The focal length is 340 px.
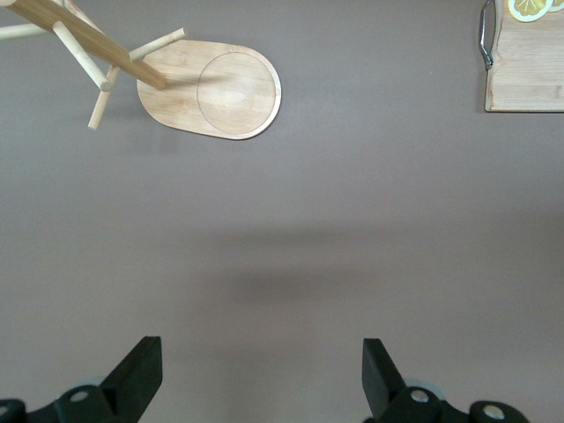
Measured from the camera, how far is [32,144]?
0.535 m

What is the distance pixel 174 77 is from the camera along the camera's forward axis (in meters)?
0.511

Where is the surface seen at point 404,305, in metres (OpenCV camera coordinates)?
(0.202, 0.152, 0.572)

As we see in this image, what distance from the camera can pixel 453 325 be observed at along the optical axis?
57.7 centimetres

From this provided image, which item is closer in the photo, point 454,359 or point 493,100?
point 493,100

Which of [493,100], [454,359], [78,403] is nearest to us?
[78,403]

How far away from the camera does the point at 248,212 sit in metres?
0.549

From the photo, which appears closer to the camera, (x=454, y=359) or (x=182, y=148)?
(x=182, y=148)

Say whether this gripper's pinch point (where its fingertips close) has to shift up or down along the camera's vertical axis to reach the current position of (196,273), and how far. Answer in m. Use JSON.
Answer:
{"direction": "down", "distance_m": 0.035}

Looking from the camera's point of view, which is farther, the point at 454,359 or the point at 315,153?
the point at 454,359

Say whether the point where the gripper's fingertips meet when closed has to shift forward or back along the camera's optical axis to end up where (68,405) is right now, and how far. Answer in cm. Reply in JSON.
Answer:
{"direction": "back", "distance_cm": 6.5}

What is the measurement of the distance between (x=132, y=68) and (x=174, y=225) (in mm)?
242

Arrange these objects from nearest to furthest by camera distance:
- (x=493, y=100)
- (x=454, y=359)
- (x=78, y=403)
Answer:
(x=78, y=403), (x=493, y=100), (x=454, y=359)

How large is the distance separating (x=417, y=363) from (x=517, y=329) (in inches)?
7.05

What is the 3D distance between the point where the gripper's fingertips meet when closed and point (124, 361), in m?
0.063

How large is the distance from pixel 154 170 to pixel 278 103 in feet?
0.724

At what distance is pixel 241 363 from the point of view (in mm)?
593

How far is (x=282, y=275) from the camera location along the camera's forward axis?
1.856ft

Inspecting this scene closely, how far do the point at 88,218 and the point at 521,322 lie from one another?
2.442ft

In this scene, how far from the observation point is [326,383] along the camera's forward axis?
1.960 ft

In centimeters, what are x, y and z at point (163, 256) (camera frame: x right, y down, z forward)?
(-20.1, 6.9, 56.3)

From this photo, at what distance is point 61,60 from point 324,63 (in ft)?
1.312

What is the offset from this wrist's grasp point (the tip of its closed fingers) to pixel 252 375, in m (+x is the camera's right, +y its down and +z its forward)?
(-0.047, 0.220, 0.433)

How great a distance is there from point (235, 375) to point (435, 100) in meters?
0.561

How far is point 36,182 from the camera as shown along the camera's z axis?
1.789 ft

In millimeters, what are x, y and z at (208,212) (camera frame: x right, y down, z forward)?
(-123, -4, 550)

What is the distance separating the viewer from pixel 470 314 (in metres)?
0.574
